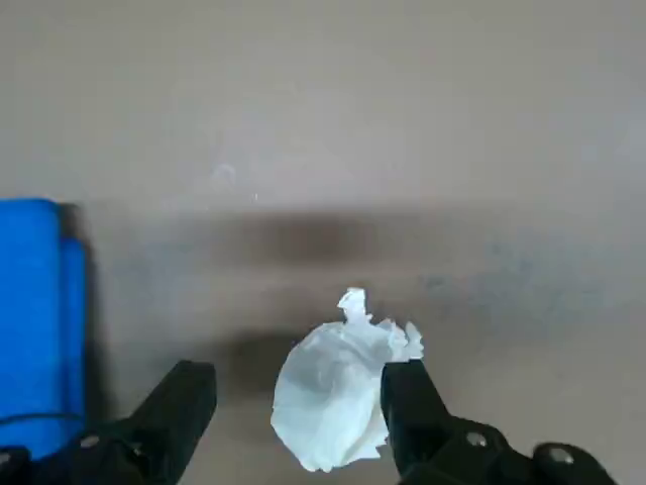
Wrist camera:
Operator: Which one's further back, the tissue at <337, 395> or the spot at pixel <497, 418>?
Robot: The spot at pixel <497, 418> is farther.
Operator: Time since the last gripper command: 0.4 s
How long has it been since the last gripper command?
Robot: 0.4 s
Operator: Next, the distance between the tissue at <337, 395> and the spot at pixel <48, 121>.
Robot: It's about 205 mm.
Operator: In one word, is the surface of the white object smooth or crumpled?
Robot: Crumpled
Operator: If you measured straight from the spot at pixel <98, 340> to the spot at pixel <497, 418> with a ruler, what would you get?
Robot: It comes to 235 mm.
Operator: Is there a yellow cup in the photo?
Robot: No, there isn't one
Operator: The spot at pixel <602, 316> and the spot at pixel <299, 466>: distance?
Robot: 199 mm or so.
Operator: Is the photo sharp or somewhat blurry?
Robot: Somewhat blurry
